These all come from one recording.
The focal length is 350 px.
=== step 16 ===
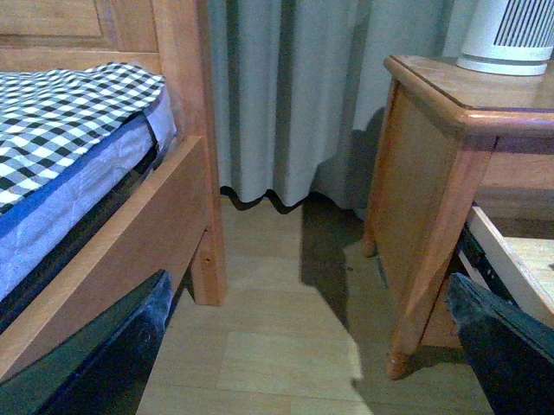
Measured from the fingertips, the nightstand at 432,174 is 16 inches away.
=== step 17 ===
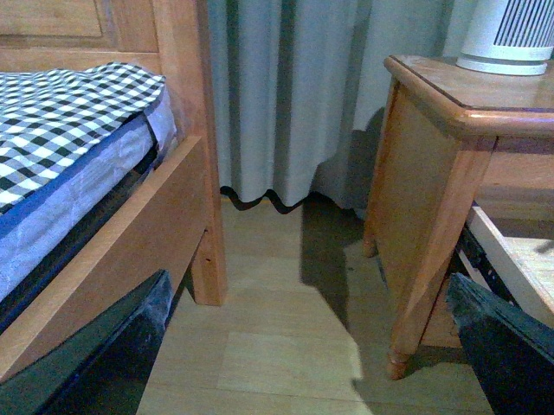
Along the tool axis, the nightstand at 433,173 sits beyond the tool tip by 13 inches.
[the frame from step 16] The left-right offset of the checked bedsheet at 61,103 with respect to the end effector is 9 inches left.
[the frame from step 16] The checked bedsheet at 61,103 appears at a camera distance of 14 inches.
